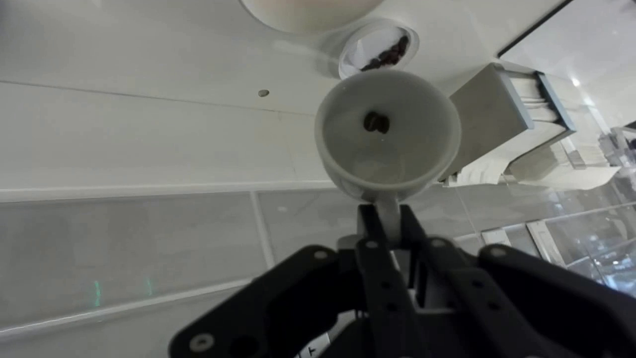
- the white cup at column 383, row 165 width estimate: 6.2 cm
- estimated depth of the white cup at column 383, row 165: 20.2 cm
